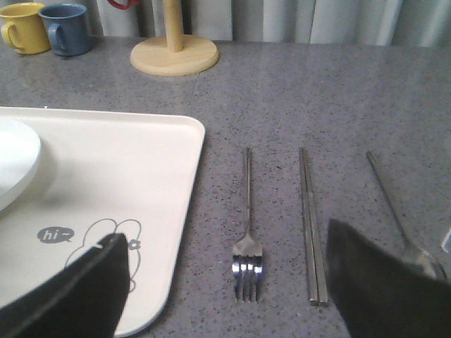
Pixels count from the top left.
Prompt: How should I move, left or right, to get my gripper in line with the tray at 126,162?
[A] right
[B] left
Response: B

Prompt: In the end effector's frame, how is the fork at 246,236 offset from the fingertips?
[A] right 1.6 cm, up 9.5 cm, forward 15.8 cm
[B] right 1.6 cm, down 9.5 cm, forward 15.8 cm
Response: B

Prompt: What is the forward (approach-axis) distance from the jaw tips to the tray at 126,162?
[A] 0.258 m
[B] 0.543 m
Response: A

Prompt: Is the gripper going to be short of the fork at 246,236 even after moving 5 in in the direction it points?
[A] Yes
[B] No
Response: A

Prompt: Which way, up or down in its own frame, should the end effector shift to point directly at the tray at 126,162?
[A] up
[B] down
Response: B

